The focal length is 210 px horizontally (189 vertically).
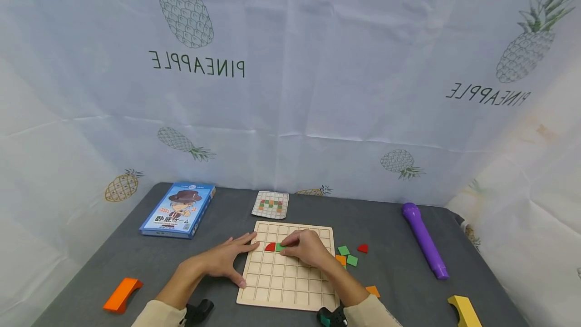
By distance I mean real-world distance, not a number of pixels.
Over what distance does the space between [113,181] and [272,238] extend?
52.7cm

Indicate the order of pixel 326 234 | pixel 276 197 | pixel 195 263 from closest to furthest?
1. pixel 195 263
2. pixel 326 234
3. pixel 276 197

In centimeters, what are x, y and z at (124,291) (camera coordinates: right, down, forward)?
(-33.9, 28.9, 42.4)

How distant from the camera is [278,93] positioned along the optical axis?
1.476 ft

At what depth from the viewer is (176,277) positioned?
388 mm

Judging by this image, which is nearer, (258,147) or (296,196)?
(258,147)

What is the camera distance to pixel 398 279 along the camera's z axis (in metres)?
0.51

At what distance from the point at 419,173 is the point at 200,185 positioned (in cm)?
68.7

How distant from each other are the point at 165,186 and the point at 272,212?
0.36 meters

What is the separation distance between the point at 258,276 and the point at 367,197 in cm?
43.5

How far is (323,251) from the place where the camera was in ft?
1.55

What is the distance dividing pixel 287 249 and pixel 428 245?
0.38 meters

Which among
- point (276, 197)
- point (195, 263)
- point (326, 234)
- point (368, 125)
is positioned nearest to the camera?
point (195, 263)

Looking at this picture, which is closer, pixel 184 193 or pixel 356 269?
pixel 356 269

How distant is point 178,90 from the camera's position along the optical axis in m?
0.46

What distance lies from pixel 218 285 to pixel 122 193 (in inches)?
19.18

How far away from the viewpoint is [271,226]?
23.79 inches

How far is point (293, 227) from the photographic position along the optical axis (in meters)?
0.61

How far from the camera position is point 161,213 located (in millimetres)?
583

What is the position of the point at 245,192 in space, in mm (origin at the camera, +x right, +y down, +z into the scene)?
(-153, 109, 711)

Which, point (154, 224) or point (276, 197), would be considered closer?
point (154, 224)

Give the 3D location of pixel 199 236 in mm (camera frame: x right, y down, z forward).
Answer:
(-250, 222, 571)

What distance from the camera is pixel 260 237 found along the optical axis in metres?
0.57
